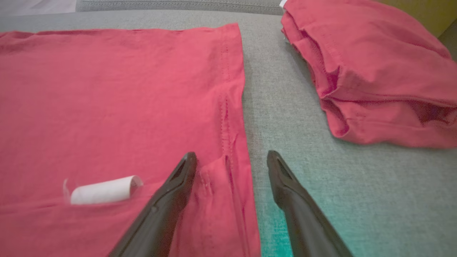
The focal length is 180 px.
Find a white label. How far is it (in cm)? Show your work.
Location: (103, 189)
Opposite edges: (103, 182), (104, 203)
Size in pixels = sqrt((104 - 103)**2 + (203 - 182)**2) = 21 px
Real size ~ 1.0 cm
Depth = focal length * real size / size in pixels = 180 * 1.0 / 21 = 8.6 cm
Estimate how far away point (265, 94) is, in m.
0.141
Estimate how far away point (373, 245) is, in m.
0.090
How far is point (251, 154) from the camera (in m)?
0.111
